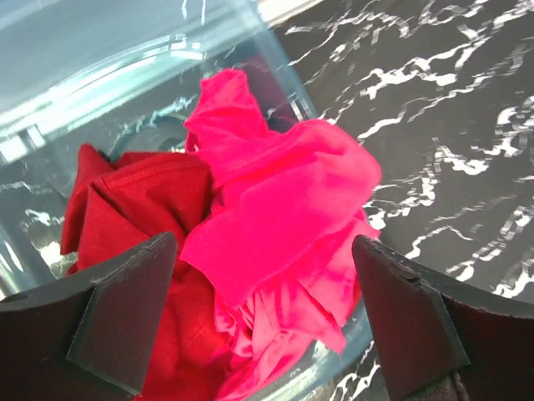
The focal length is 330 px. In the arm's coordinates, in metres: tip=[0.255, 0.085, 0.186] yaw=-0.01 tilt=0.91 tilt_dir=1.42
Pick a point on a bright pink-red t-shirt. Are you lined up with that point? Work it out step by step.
Bright pink-red t-shirt: at (284, 201)
Spot straight below the gripper: (249, 237)
Error right in the picture ~ 0.022 m
Error up in the picture ~ 0.023 m
Picture right, in the arm's axes = (cos(yaw), sin(yaw)) = (cos(-0.01), sin(-0.01)) = (1.000, -0.010)
Picture up, in the arm's axes = (-sin(yaw), cos(yaw)) = (0.010, 1.000)
Move = error right * picture right + error up * picture up = 0.022 * (1.000, -0.010) + 0.023 * (0.010, 1.000) = (0.022, 0.023) m
Goal = tip + move = (0.255, 0.085) + (0.022, 0.023) = (0.277, 0.108) m
Distance to move = sqrt(0.022**2 + 0.023**2) = 0.032 m
Lined up (within 0.02 m)? 0.032 >= 0.02, so no
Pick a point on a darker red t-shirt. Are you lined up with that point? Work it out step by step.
Darker red t-shirt: at (143, 210)
Spot straight below the gripper: (249, 237)
Error right in the picture ~ -0.069 m
Error up in the picture ~ 0.016 m
Picture right, in the arm's axes = (cos(yaw), sin(yaw)) = (cos(-0.01), sin(-0.01)) = (1.000, -0.010)
Picture up, in the arm's axes = (-sin(yaw), cos(yaw)) = (0.010, 1.000)
Move = error right * picture right + error up * picture up = -0.069 * (1.000, -0.010) + 0.016 * (0.010, 1.000) = (-0.069, 0.017) m
Goal = tip + move = (0.255, 0.085) + (-0.069, 0.017) = (0.186, 0.102) m
Distance to move = sqrt((-0.069)**2 + 0.017**2) = 0.071 m
Lined up (within 0.02 m)? 0.071 >= 0.02, so no
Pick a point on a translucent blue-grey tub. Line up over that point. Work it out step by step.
Translucent blue-grey tub: at (321, 368)
Spot straight below the gripper: (249, 237)
Error right in the picture ~ 0.094 m
Error up in the picture ~ -0.145 m
Picture right, in the arm's axes = (cos(yaw), sin(yaw)) = (cos(-0.01), sin(-0.01)) = (1.000, -0.010)
Picture up, in the arm's axes = (-sin(yaw), cos(yaw)) = (0.010, 1.000)
Move = error right * picture right + error up * picture up = 0.094 * (1.000, -0.010) + (-0.145) * (0.010, 1.000) = (0.093, -0.146) m
Goal = tip + move = (0.255, 0.085) + (0.093, -0.146) = (0.348, -0.061) m
Distance to move = sqrt(0.093**2 + (-0.146)**2) = 0.173 m
Lined up before the move (within 0.02 m)? 0.173 >= 0.02, so no
